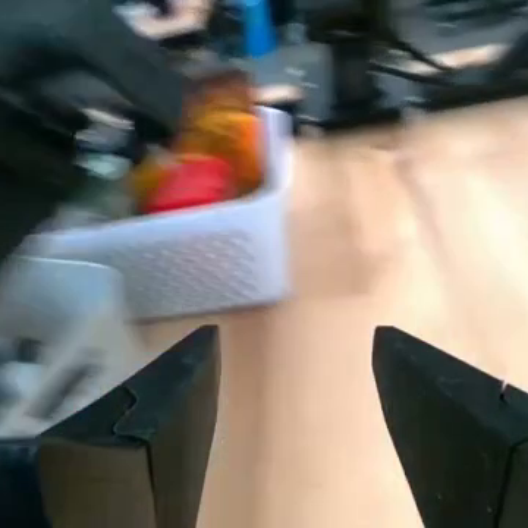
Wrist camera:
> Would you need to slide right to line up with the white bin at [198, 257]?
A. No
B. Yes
A
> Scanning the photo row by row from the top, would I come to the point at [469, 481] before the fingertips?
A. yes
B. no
B
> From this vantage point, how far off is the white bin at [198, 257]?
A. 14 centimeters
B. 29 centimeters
B
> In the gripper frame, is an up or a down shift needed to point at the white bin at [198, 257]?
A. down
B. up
A
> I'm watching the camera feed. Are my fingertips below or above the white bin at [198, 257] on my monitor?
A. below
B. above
A
